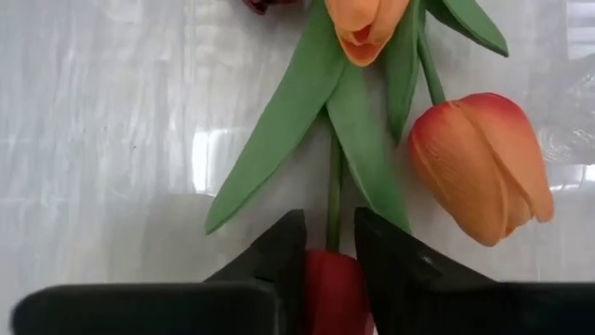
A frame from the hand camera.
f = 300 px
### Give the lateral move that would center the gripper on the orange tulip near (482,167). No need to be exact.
right 4 centimetres

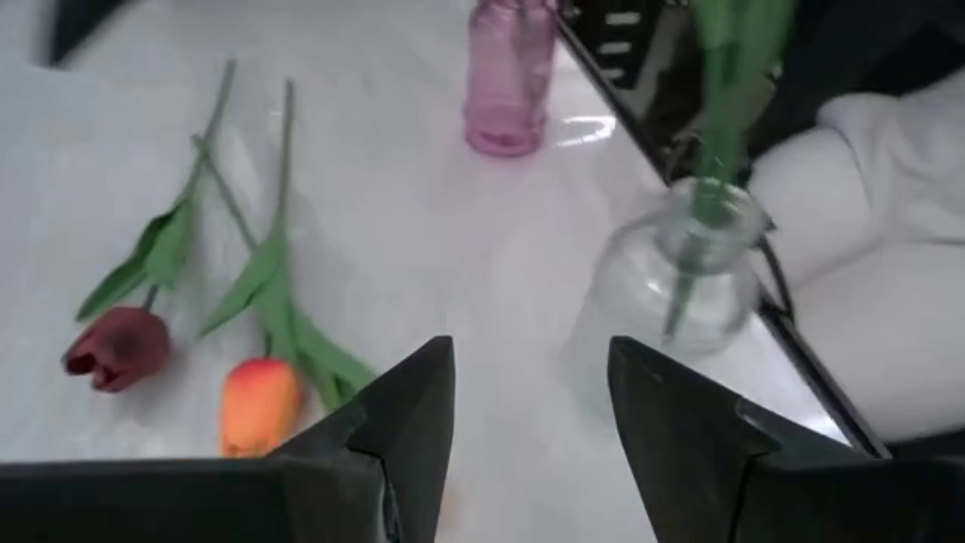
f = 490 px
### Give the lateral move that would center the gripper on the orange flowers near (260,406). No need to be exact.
left 11 centimetres

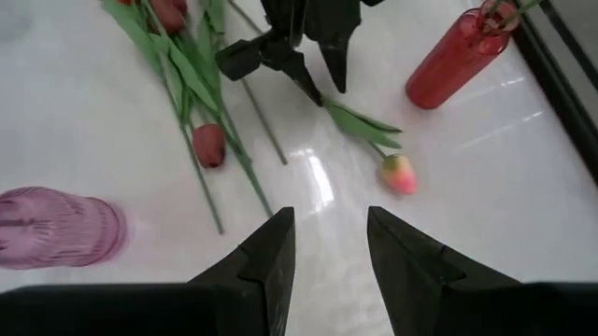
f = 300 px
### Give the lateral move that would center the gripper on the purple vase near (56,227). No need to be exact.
left 19 centimetres

